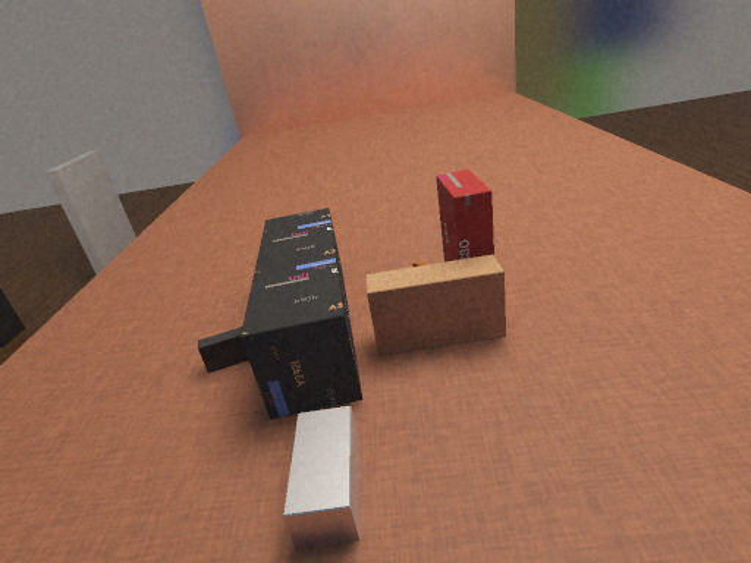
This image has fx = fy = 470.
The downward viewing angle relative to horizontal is 29 degrees.
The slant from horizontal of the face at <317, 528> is 90 degrees.
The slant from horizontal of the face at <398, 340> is 90 degrees.
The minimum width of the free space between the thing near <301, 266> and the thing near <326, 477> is 4 centimetres.
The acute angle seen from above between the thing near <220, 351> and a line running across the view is 20 degrees.
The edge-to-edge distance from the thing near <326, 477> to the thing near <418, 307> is 10 centimetres.
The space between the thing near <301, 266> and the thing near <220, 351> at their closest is 1 centimetre.
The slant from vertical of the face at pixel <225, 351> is 0 degrees.
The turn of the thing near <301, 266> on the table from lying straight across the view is 82 degrees.
